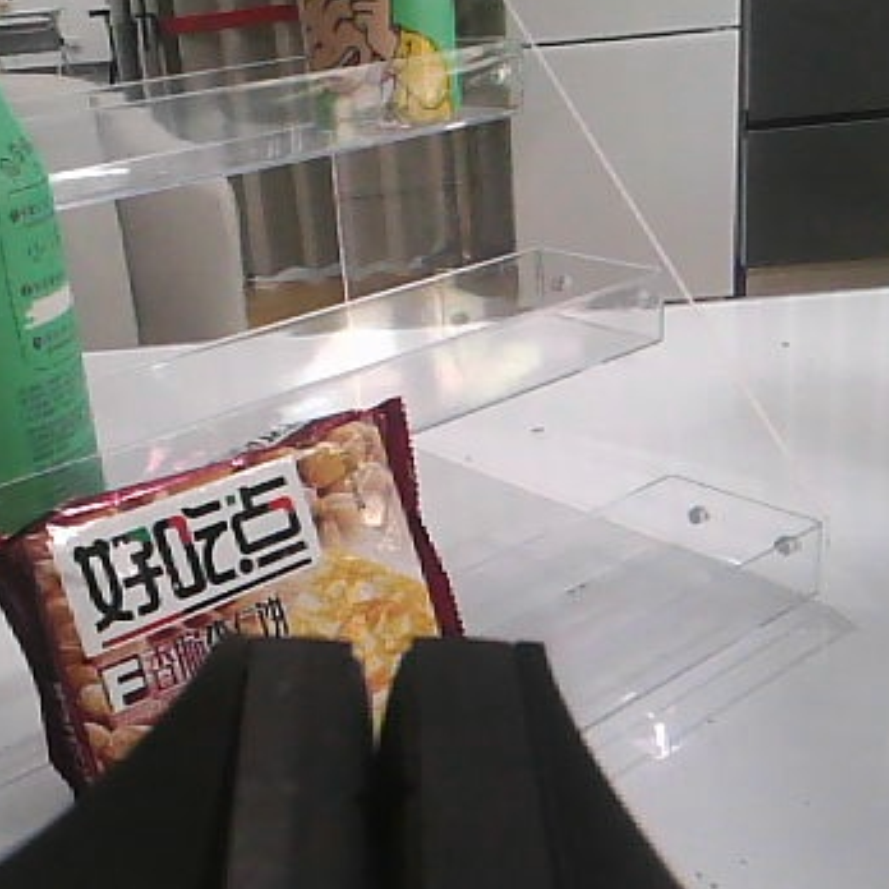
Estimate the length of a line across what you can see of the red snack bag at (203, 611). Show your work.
Real size ≈ 13.4 cm
Opposite edges: (31, 670), (428, 536)
Apparent size = √((428 − 31)² + (670 − 536)²) = 419 px
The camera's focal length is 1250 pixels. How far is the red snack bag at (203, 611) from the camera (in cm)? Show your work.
Depth = focal length × real size ÷ apparent size = 1250 × 13.4 ÷ 419 = 40.0 cm
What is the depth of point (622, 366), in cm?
80.5
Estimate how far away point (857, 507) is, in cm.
59.2
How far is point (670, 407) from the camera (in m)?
0.734
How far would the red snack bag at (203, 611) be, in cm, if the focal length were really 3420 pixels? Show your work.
Depth = focal length × real size ÷ apparent size = 3420 × 13.4 ÷ 419 = 109.4 cm
